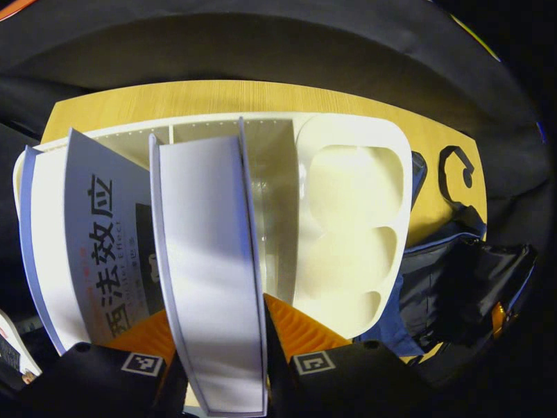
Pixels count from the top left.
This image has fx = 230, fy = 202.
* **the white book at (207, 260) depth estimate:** 3.3 inches.
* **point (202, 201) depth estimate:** 3.4 inches.
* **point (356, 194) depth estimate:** 5.9 inches.
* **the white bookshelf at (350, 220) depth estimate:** 5.9 inches.
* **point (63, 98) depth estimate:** 9.4 inches.
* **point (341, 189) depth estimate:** 5.8 inches.
